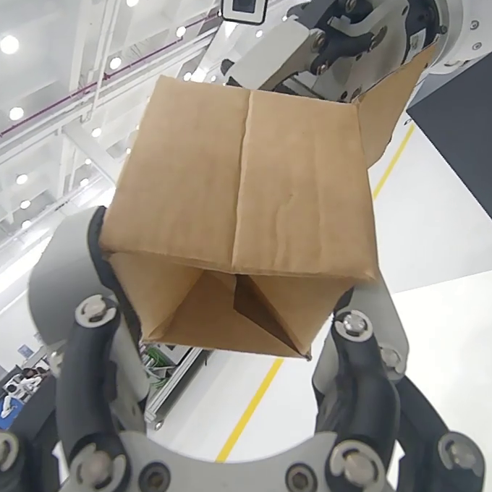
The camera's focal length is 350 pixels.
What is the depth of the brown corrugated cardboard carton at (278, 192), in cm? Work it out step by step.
Actual size ≈ 8.3 cm
Opposite edges: (129, 157), (372, 215)
Size in pixels = √((372 − 129)² + (215 − 157)²) = 250 px
Distance from the camera = focal length × actual size ÷ size in pixels = 350 × 8.3 ÷ 250 = 11.6 cm
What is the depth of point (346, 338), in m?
0.09
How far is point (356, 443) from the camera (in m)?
0.07
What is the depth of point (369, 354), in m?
0.09
